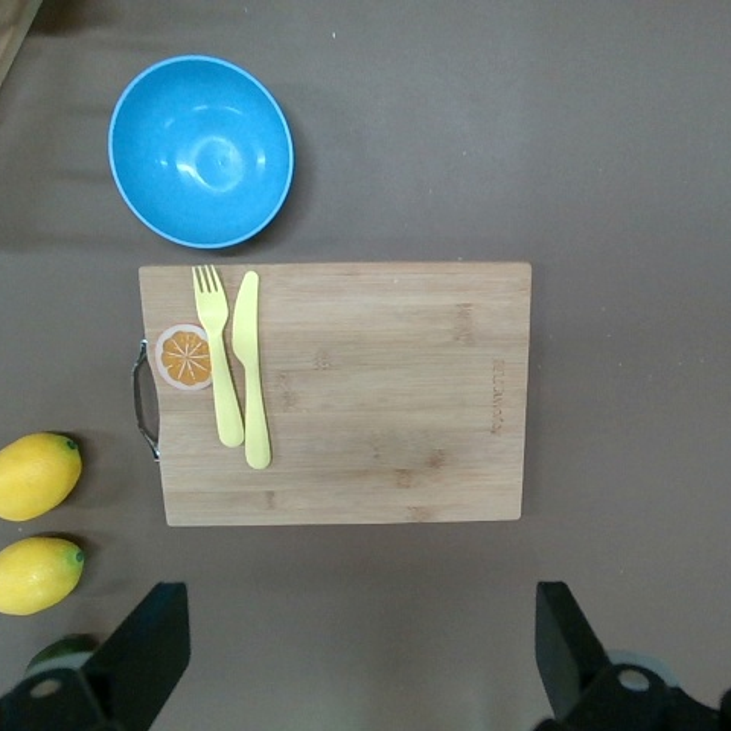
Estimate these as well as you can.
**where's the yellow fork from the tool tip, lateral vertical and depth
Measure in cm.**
left: 14 centimeters; up: 4 centimeters; forward: 34 centimeters

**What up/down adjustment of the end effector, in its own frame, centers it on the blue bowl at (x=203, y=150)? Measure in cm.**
up: 21 centimeters

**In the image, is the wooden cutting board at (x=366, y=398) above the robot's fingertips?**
yes

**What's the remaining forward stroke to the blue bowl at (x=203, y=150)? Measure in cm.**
roughly 32 centimeters

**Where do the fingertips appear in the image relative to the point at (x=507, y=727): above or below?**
above

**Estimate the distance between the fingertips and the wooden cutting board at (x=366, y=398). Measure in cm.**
roughly 36 centimeters

